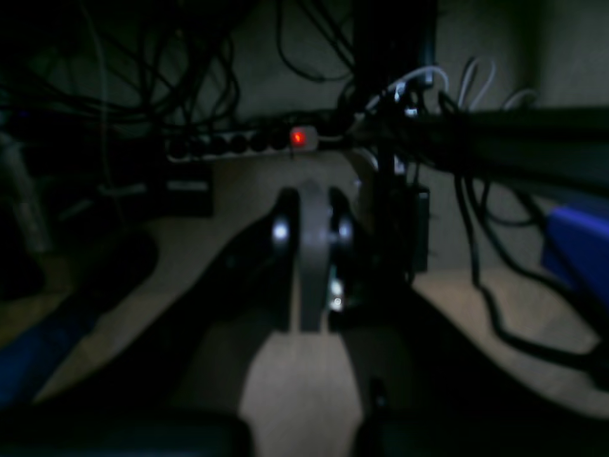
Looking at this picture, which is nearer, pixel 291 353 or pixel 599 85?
pixel 599 85

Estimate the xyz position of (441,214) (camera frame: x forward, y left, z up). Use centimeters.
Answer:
(70.9, -28.0, 2.9)

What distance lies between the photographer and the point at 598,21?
536 mm

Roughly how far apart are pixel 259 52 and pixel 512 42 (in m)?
0.405

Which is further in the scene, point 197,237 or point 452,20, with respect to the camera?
point 197,237

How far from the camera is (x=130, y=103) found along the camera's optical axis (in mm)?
588

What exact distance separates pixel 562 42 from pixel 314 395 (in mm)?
854

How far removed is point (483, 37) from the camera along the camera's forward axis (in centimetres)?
54.8

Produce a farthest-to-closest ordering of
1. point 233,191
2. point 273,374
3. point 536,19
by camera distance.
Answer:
point 273,374
point 233,191
point 536,19

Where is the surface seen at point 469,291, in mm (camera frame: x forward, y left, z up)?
(762, -364, -139)

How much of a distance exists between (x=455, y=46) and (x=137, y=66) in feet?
1.706

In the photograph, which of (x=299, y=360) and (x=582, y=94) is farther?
(x=299, y=360)

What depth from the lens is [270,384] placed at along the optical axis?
0.835m

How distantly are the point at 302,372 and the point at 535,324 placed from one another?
21.56 inches

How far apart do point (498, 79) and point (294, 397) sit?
0.792m

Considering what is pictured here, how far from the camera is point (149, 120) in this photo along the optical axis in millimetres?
596

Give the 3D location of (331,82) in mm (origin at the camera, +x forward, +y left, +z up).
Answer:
(570, -44, 241)

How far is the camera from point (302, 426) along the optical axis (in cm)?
86.2

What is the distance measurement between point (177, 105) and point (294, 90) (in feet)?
0.659

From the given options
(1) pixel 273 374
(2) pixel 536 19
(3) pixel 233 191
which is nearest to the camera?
(2) pixel 536 19

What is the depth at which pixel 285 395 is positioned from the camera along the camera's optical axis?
84.1 centimetres

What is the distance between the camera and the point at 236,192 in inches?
28.81

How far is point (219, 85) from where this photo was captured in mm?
575
